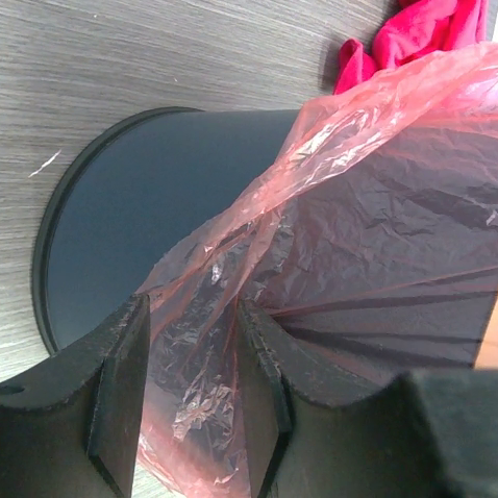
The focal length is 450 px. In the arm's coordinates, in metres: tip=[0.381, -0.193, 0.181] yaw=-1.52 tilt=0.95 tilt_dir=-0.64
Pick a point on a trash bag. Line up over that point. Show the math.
Trash bag: at (427, 240)
Where the gripper would land: (191, 304)
Gap right in the image: about 0.028 m
Gap up in the image: about 0.027 m
Image right, in the arm's axes = (cos(yaw), sin(yaw)) = (cos(-1.52), sin(-1.52)) = (0.051, -0.999)
Image up, in the arm's axes = (-sin(yaw), cos(yaw)) = (0.999, 0.051)
Move = gap right * image right + gap up * image up = 0.028 * (0.051, -0.999) + 0.027 * (0.999, 0.051) = (0.028, -0.027) m
Goal = tip + move = (0.381, -0.193) + (0.028, -0.027) = (0.409, -0.220) m
Distance to move = sqrt(0.028^2 + (-0.027)^2) = 0.039 m
Lined up before moving (within 0.02 m)? 0.039 >= 0.02, so no
